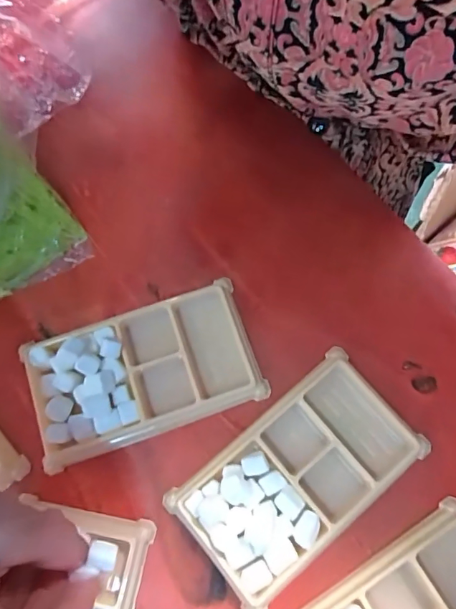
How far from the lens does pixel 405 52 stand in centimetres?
18.3

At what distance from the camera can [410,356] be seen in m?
0.272

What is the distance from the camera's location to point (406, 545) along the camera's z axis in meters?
0.231

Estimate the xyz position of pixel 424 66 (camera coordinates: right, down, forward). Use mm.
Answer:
(82, -99, 185)

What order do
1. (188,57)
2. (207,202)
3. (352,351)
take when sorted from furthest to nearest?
(188,57)
(207,202)
(352,351)

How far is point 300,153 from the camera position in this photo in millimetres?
316

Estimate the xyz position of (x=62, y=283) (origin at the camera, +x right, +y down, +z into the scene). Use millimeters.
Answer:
(-110, -13, 295)

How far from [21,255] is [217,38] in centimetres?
18.2

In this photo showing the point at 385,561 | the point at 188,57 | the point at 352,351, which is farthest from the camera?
the point at 188,57

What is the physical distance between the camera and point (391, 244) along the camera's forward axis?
28.9 centimetres

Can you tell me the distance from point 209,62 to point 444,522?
0.354 meters

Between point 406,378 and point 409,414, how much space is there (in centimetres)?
2.2

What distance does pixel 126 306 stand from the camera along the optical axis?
28.6 cm

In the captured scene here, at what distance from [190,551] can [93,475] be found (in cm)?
7.1

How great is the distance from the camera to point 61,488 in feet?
0.838

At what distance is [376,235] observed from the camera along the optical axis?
29.2 centimetres

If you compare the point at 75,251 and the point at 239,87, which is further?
the point at 239,87

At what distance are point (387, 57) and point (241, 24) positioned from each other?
2.67 inches

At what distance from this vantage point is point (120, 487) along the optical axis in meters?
0.256

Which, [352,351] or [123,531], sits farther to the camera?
[352,351]

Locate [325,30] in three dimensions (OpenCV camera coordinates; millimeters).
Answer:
(42, -118, 194)

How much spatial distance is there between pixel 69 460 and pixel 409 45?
26.8 centimetres
